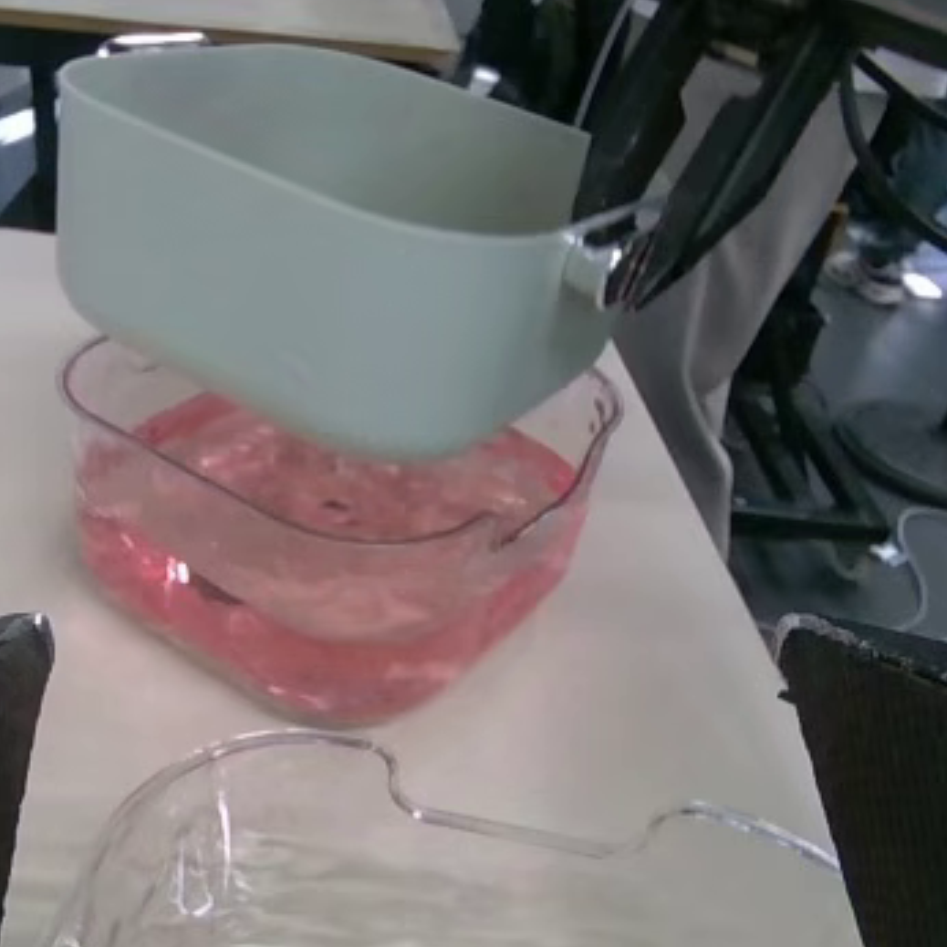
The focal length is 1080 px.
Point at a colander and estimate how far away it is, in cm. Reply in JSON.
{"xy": [321, 250], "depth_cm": 25.2}
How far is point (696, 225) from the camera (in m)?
0.257
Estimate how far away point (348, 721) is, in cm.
32.1
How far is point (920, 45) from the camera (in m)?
0.224
